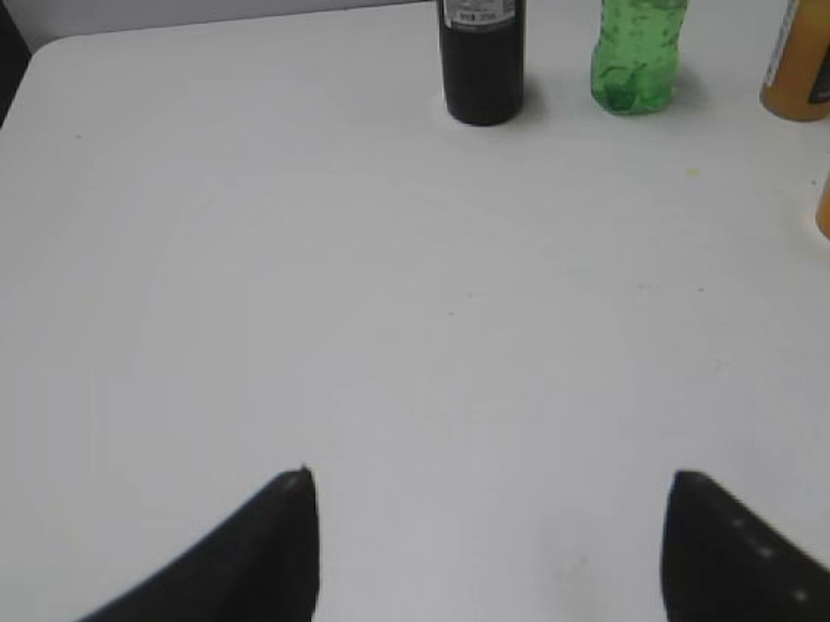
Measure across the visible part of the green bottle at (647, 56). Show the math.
Physical span ≈ 5.7 cm
Endpoints: (596, 48), (677, 61)
Span in the image = √((677 - 596)² + (61 - 48)²) = 82 px
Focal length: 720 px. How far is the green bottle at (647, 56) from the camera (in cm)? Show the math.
Distance = focal length · physical span / span in the image = 720 · 5.7 / 82 = 50.0 cm
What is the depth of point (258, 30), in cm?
61.8
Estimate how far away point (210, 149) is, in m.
0.52
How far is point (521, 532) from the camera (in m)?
0.34
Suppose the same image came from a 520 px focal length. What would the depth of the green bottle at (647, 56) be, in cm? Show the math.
Distance = focal length · physical span / span in the image = 520 · 5.7 / 82 = 36.1 cm
